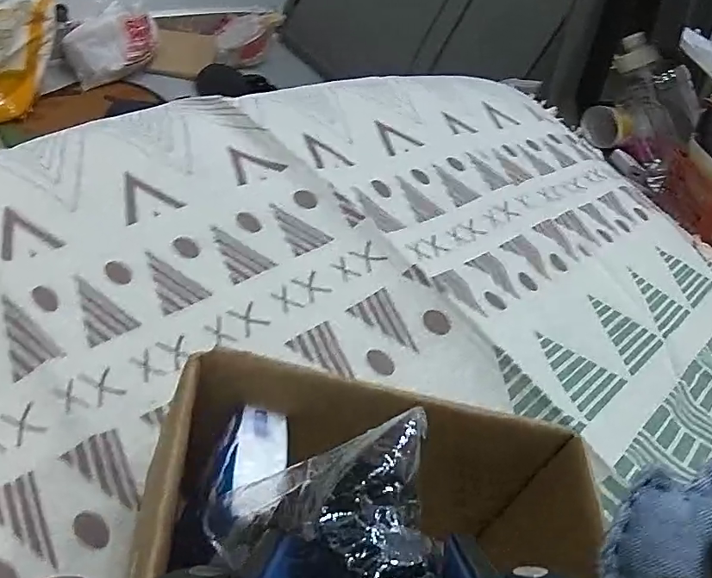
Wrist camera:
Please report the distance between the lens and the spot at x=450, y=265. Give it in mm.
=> The depth is 454 millimeters.
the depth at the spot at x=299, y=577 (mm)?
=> 122 millimeters, roughly.
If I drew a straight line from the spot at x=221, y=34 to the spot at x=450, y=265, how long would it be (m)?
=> Estimated: 1.209 meters.
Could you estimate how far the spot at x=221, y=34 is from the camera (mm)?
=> About 1431 millimeters from the camera.
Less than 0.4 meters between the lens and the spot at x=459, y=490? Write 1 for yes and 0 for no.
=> 1
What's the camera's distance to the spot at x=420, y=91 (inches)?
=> That's 23.9 inches.
